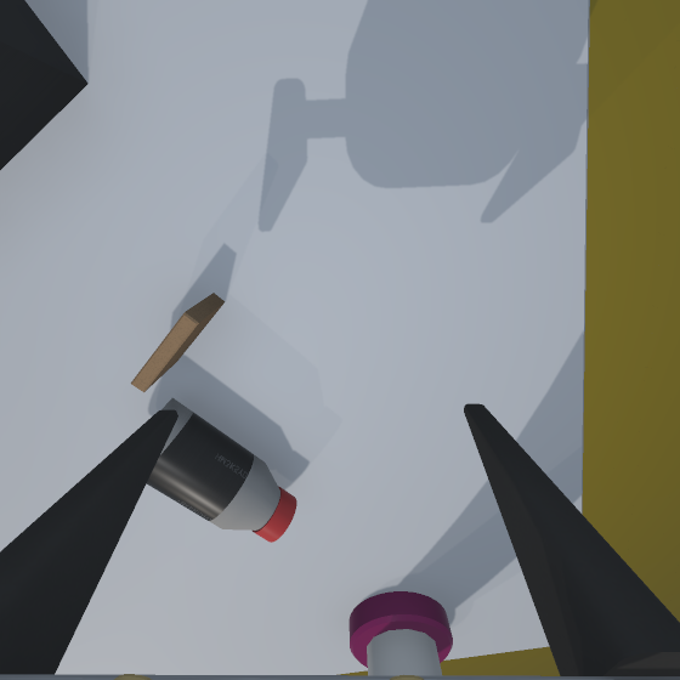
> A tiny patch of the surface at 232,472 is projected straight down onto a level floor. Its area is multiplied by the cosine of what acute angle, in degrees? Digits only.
63
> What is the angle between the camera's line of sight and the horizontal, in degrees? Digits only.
67
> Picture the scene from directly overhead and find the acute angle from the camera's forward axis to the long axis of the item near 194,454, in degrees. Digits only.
47
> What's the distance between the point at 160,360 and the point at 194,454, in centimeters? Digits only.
5.9
